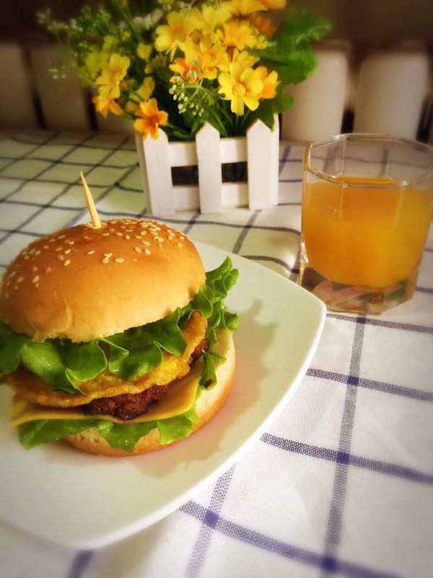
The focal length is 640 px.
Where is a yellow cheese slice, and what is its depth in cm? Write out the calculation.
Position in the image: (156, 411)
Edge pixels: (9, 418), (195, 395)
Span in pixels = sqrt((195 - 9)^2 + (418 - 395)^2) = 187 px
Real span ≈ 9.1 cm
Depth = focal length * real span / span in pixels = 640 * 9.1 / 187 = 31.1 cm
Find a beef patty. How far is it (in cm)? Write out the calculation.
Position in the image: (135, 400)
Edge pixels: (87, 415), (208, 345)
Span in pixels = sqrt((208 - 87)^2 + (415 - 345)^2) = 140 px
Real span ≈ 6.7 cm
Depth = focal length * real span / span in pixels = 640 * 6.7 / 140 = 30.6 cm
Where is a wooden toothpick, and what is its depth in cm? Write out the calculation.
Position in the image: (91, 204)
Edge pixels: (81, 172), (98, 228)
Span in pixels = sqrt((98 - 81)^2 + (228 - 172)^2) = 59 px
Real span ≈ 3.0 cm
Depth = focal length * real span / span in pixels = 640 * 3.0 / 59 = 32.5 cm
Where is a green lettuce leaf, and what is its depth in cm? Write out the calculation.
Position in the image: (108, 430)
Edge pixels: (19, 433), (198, 420)
Span in pixels = sqrt((198 - 19)^2 + (433 - 420)^2) = 179 px
Real span ≈ 8.4 cm
Depth = focal length * real span / span in pixels = 640 * 8.4 / 179 = 30.0 cm
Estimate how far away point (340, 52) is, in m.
0.559
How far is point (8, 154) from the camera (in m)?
0.662
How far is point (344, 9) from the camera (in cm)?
51.0
